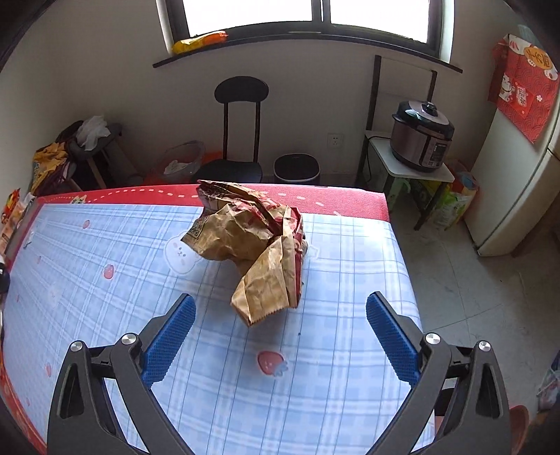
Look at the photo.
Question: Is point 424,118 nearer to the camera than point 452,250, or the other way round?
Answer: point 424,118

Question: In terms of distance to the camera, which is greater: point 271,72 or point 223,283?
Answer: point 271,72

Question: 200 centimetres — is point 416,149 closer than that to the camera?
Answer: yes

